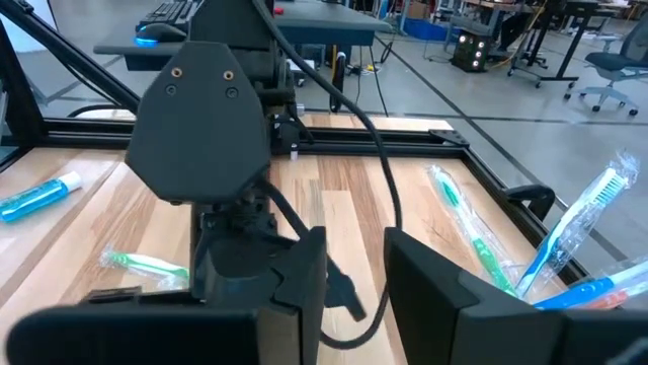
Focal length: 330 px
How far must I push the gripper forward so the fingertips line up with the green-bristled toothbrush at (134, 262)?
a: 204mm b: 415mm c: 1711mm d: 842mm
a

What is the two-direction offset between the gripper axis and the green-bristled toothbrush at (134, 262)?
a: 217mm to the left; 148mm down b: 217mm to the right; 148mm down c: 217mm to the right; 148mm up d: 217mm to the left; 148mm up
a

